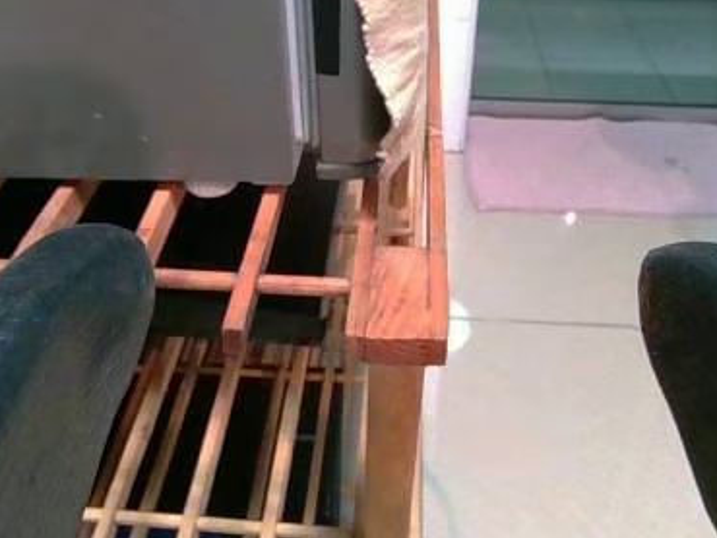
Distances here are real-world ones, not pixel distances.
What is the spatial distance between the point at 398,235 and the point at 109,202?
0.142 meters

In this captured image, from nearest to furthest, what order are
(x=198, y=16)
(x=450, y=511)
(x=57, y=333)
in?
(x=57, y=333)
(x=198, y=16)
(x=450, y=511)

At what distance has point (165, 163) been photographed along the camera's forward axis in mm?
346

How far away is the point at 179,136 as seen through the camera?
13.22 inches

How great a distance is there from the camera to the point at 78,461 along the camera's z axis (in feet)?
0.262

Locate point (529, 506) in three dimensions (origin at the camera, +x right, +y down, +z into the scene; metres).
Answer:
(0.196, 0.275, 0.942)

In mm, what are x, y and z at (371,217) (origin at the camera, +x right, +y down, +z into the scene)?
(5, -22, 342)

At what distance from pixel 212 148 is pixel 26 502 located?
0.927 feet

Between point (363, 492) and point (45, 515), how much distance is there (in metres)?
0.334

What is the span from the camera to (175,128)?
0.333 m

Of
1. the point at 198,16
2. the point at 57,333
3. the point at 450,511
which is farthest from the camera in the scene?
the point at 450,511

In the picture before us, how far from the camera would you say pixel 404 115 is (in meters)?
0.311

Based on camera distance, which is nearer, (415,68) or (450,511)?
(415,68)

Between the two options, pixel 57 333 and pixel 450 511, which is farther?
pixel 450 511

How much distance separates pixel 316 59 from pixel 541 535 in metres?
0.751

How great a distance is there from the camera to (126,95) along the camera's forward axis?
324mm

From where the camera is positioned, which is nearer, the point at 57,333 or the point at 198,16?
the point at 57,333

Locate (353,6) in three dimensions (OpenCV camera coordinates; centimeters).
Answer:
(-0.2, -9.7, 28.5)

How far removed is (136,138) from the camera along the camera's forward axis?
0.338 metres

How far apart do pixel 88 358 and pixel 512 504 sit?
927 millimetres

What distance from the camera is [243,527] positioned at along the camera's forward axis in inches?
17.89

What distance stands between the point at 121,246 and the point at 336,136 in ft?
0.794

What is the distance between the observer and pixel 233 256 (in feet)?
1.183
